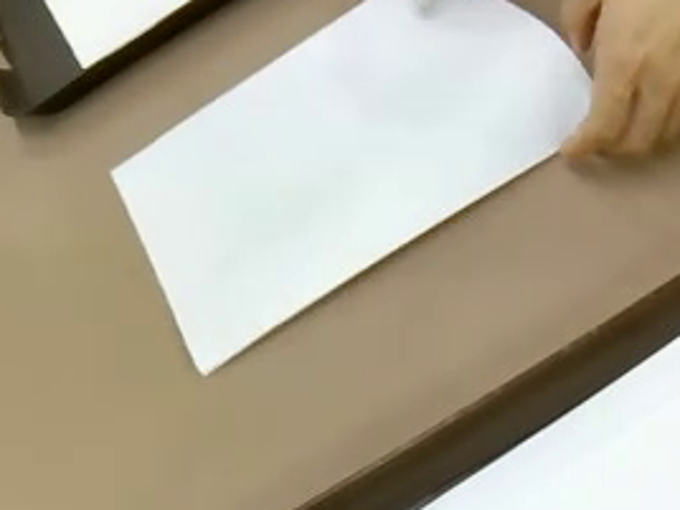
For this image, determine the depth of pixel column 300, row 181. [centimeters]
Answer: 58.7 centimeters
